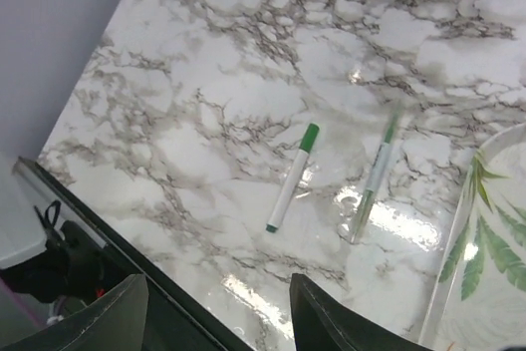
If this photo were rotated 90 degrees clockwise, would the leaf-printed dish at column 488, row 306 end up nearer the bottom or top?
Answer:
bottom
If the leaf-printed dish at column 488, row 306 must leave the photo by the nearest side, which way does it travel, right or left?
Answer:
right
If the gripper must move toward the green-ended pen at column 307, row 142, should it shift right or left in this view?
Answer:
right
